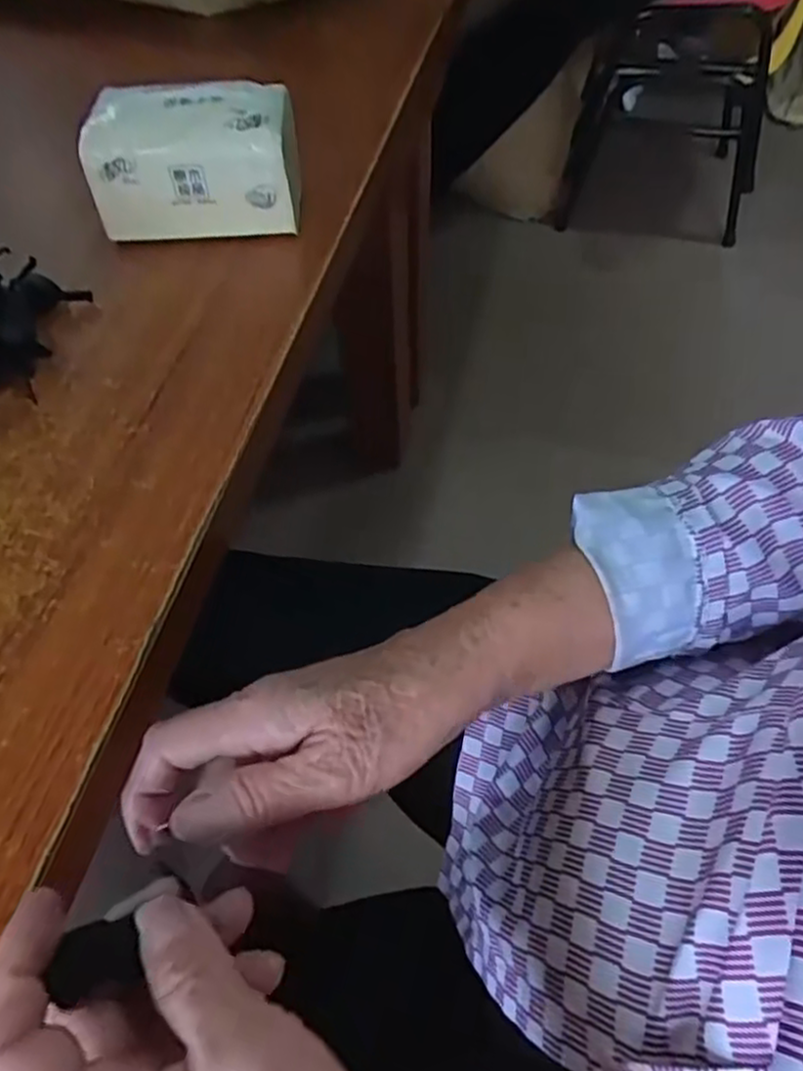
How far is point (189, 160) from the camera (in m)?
0.464
